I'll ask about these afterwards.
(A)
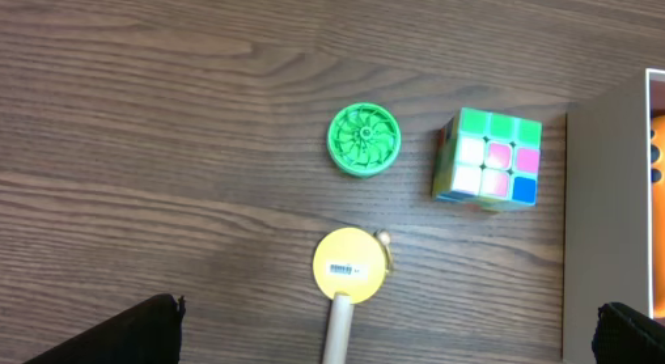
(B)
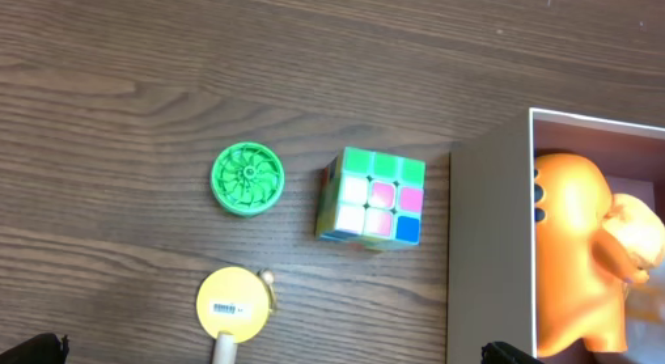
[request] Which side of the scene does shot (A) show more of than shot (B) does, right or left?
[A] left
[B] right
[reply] [A] left
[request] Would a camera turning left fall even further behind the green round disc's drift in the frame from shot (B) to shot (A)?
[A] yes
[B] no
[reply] [A] yes
